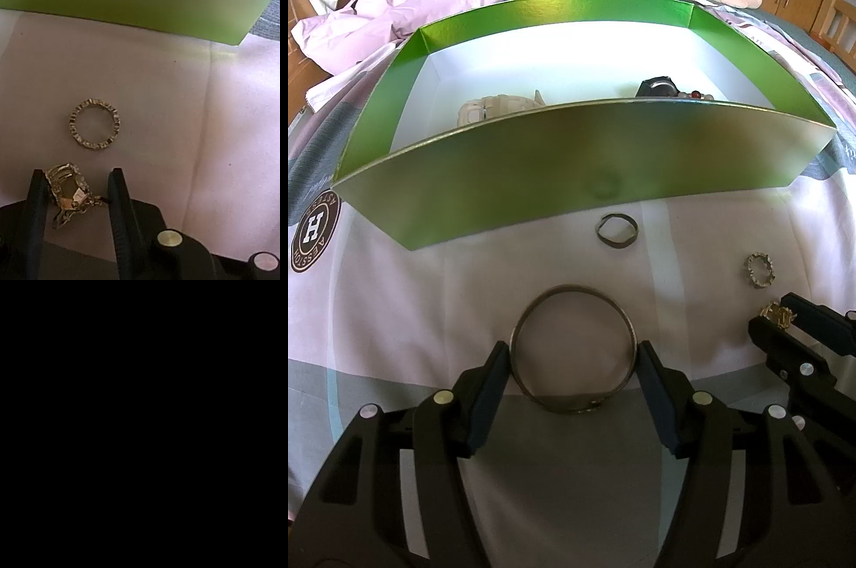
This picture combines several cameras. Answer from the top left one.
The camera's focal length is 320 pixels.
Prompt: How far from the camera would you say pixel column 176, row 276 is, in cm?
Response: 7.3 cm.

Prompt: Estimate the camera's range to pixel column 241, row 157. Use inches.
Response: 5.7 in.

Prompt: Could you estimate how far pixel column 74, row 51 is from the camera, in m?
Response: 0.145 m.

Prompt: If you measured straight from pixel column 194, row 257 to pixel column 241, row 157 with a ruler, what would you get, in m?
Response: 0.079 m.

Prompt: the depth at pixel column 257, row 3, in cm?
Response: 12.9 cm.

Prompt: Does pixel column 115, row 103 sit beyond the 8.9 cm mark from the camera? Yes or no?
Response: Yes.

